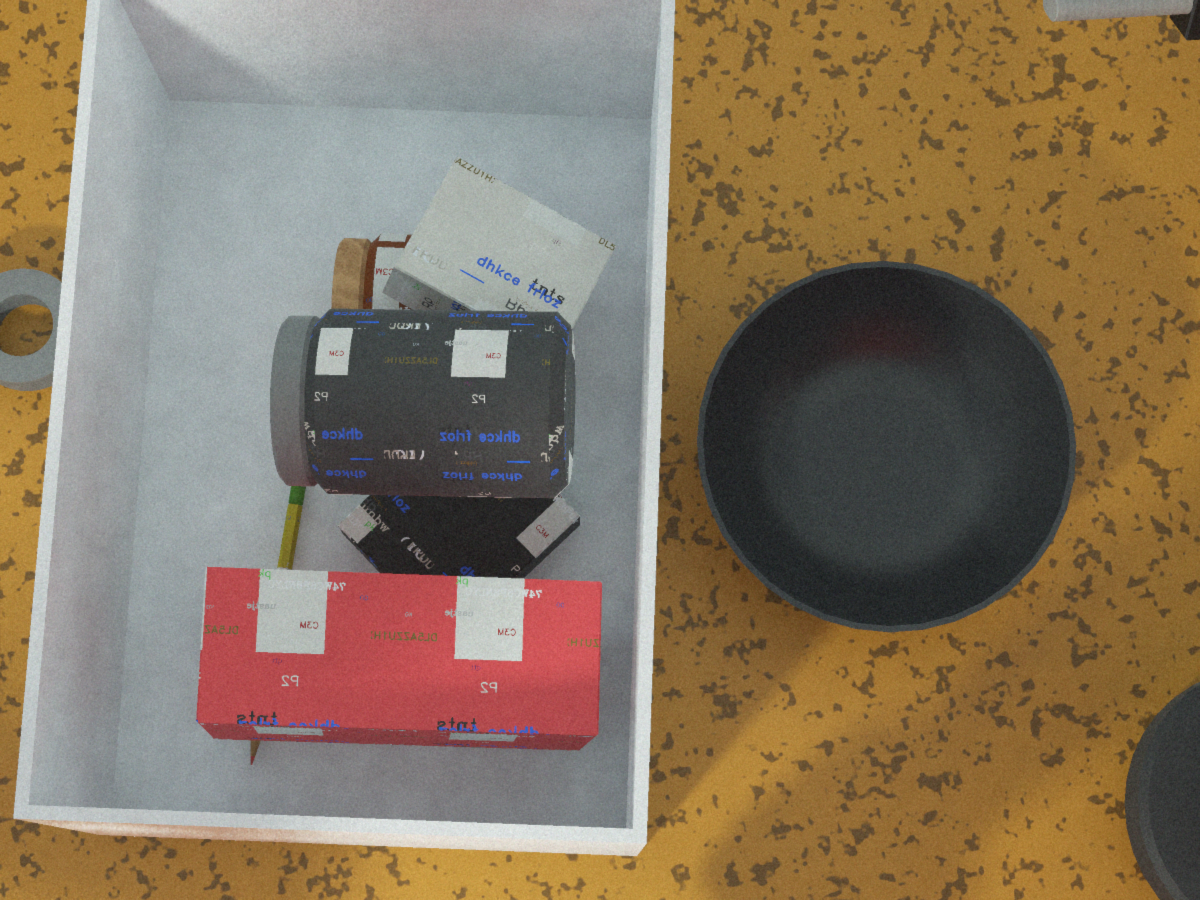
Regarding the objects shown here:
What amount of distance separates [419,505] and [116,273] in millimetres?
181

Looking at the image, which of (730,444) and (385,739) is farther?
(730,444)

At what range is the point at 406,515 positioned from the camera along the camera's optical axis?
110.1 cm

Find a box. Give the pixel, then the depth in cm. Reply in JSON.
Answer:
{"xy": [496, 252], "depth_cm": 104.2}

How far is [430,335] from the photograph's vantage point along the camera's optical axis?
973mm

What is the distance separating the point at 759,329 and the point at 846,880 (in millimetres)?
270

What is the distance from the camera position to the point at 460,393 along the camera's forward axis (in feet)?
3.153

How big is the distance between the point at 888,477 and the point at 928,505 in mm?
24

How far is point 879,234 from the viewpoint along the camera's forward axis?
1.165 metres

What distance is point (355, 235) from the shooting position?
3.805 feet

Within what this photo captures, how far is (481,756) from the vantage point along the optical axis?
110.6 cm

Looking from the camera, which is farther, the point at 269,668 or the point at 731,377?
the point at 731,377

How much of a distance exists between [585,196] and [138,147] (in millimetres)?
226

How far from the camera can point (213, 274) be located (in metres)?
1.155

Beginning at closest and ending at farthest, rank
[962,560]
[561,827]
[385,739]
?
[561,827] → [385,739] → [962,560]

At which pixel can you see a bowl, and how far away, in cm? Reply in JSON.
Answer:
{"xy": [886, 446], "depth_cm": 113.8}

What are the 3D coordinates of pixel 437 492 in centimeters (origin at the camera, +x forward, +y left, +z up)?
(99.0, 7.1, -1.8)

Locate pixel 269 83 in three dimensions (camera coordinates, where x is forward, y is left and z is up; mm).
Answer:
(1145, 166, 184)

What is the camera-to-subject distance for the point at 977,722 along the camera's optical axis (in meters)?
1.115
